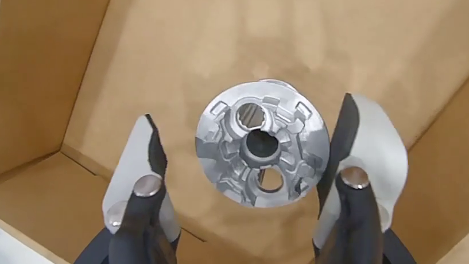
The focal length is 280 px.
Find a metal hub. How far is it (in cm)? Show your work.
Location: (260, 151)
Edge pixels: (216, 98), (309, 191)
Span in pixels = sqrt((309 - 216)^2 + (191 - 98)^2) = 132 px
True span ≈ 5.3 cm
Distance = focal length * true span / span in pixels = 280 * 5.3 / 132 = 11.2 cm
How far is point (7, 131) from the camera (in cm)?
14.5
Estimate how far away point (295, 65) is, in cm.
16.2
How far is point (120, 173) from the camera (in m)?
0.094
